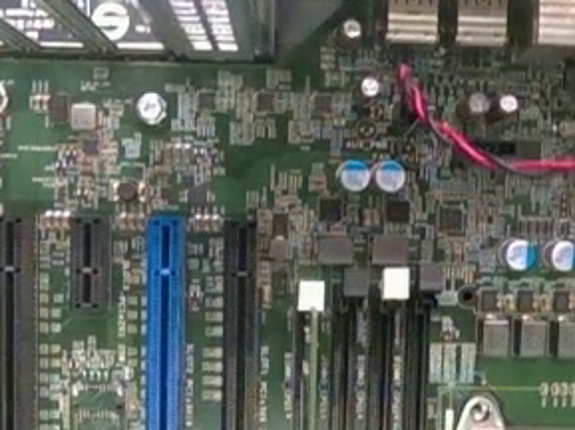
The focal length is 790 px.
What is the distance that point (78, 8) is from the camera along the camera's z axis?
0.552 feet

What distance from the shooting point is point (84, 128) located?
0.704 feet

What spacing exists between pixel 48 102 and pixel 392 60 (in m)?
0.095

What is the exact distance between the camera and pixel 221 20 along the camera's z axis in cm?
17.2

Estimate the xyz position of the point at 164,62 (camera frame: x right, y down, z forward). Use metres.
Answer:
(-0.034, -0.041, 0.216)

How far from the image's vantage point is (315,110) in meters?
0.217

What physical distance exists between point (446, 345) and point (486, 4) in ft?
0.302

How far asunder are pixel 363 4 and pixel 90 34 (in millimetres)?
72

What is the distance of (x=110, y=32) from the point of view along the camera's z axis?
0.626 feet

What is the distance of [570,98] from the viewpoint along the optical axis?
219mm

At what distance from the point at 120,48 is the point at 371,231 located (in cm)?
8.3

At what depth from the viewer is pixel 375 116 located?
0.714 feet

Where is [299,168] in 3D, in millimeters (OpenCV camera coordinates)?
(3, -13, 218)

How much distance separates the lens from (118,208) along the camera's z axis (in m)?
0.217

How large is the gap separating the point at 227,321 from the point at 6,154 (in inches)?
2.99

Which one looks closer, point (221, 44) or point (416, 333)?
point (221, 44)

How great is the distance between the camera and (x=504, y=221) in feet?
0.716

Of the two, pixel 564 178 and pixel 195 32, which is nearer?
pixel 195 32

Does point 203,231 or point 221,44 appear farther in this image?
point 203,231

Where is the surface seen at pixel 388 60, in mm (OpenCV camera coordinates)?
(28, -42, 217)

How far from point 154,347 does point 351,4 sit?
4.17 inches
